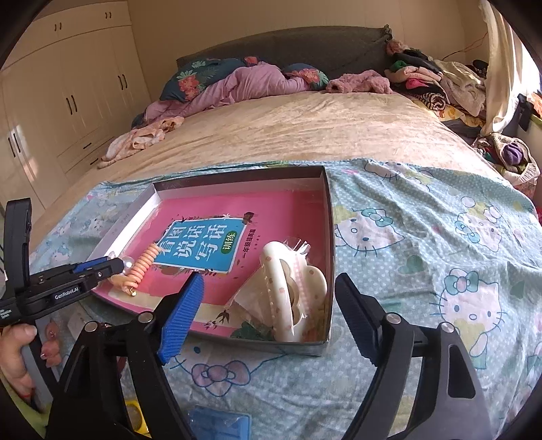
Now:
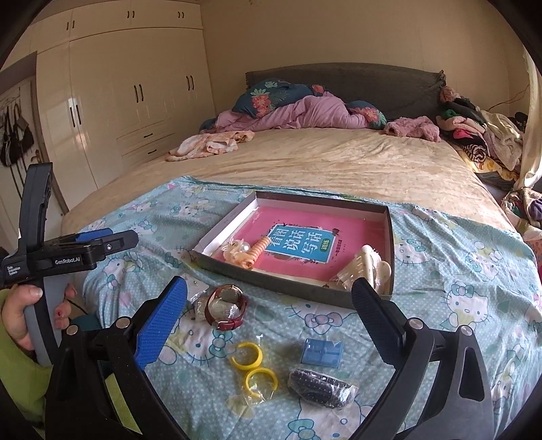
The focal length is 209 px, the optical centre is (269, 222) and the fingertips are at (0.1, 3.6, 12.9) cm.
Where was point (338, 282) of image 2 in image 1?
[240, 309]
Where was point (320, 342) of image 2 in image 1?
[209, 417]
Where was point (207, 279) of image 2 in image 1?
[95, 316]
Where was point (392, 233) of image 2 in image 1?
[331, 207]
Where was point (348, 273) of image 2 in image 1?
[255, 291]
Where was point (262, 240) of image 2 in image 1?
[144, 251]
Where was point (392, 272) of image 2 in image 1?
[329, 284]
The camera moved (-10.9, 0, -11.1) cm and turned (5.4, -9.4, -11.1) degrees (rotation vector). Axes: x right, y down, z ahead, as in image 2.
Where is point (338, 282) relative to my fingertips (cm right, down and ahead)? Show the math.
Match in image 1: (240, 309)
Lens distortion: too large to triangulate
Estimated depth: about 27.2 cm
Right of the camera: about 9.8 cm
Down from the camera: about 8.4 cm
From the fingertips = (right, down, depth) - fingertips = (9.8, 8.4, 27.2) - (0.1, 3.6, 12.9) = (9.7, 4.8, 14.3) cm
Between the fingers? no
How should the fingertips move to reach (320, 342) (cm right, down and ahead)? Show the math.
Match in image 1: (209, 417)
Lens distortion: too large to triangulate
Estimated depth: about 19.6 cm
Right of the camera: about 5.7 cm
Down from the camera: about 13.1 cm
From the fingertips = (right, down, depth) - fingertips = (5.7, 13.1, 19.6) - (0.1, 3.6, 12.9) = (5.6, 9.5, 6.7) cm
Between the fingers? no
